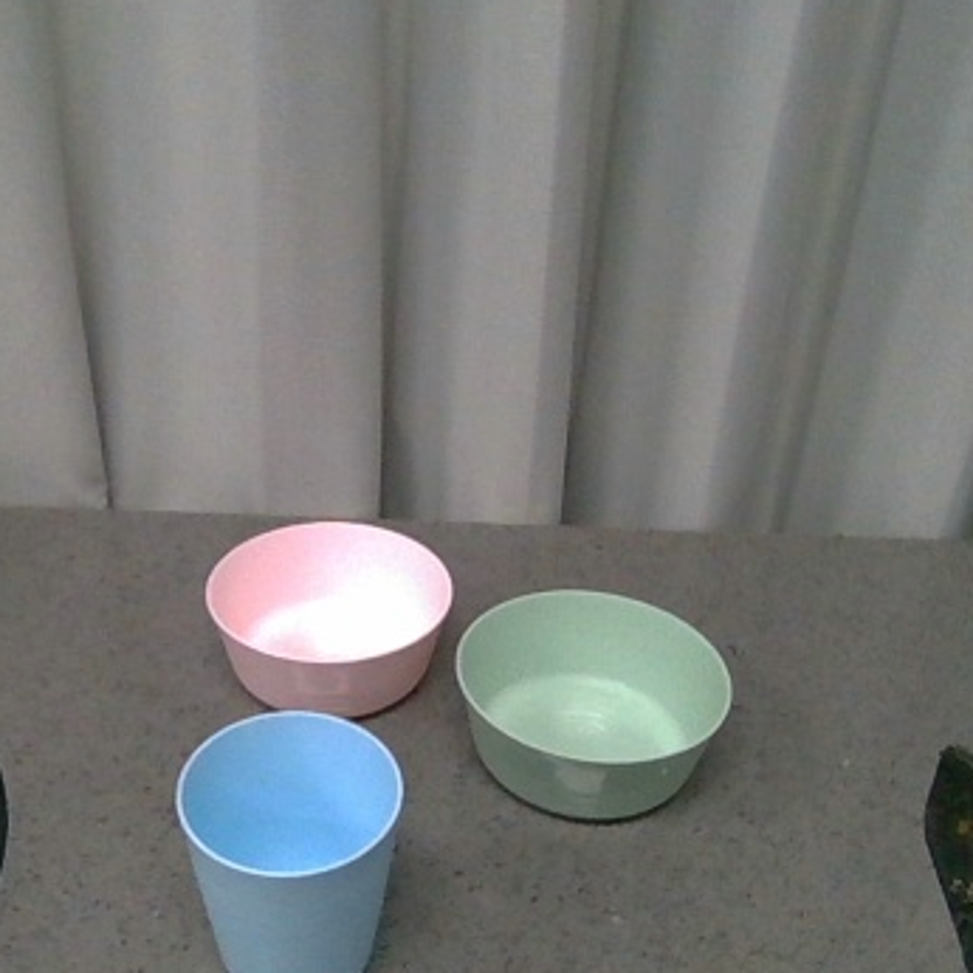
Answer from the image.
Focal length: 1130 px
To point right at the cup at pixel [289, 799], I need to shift 3.3 centimetres left and 23.6 centimetres down.
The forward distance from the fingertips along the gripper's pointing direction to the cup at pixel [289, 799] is 24.3 centimetres.
